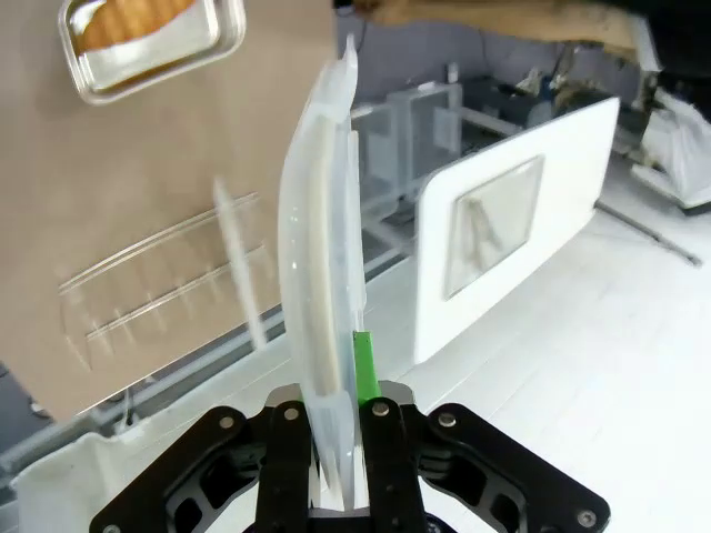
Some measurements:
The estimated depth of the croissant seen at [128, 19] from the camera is 0.29 m.
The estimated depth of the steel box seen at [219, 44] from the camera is 0.41 m.
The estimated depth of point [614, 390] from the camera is 1.64 m.
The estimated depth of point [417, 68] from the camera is 1.60 m.
